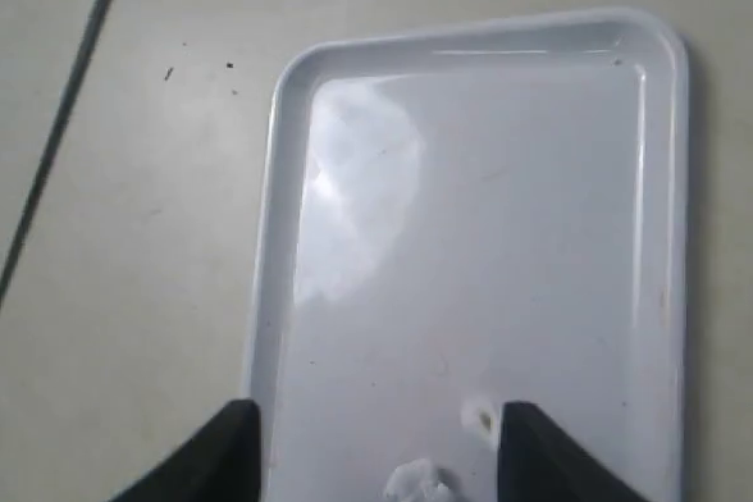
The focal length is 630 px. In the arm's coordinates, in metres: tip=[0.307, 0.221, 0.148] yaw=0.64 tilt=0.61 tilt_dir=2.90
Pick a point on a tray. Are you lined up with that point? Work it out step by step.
Tray: pixel (473, 233)
Spot straight below the gripper: (531, 393)
Offset right in the picture ≈ -0.027 m
Offset up in the picture ≈ 0.071 m
Picture right, in the arm's axes = (cos(yaw), sin(yaw)) = (cos(0.64), sin(0.64)) = (0.802, 0.597)
Picture up, in the arm's axes = (-sin(yaw), cos(yaw)) = (-0.597, 0.802)
Move = offset right × picture right + offset up × picture up = -0.027 × (0.802, 0.597) + 0.071 × (-0.597, 0.802) = (-0.064, 0.041) m
Goal = tip + move = (0.307, 0.221) + (-0.064, 0.041) = (0.243, 0.262) m
Distance to move = √((-0.064)² + 0.041²) = 0.076 m
Lined up (within 0.02 m)? 0.076 ≥ 0.02, so no
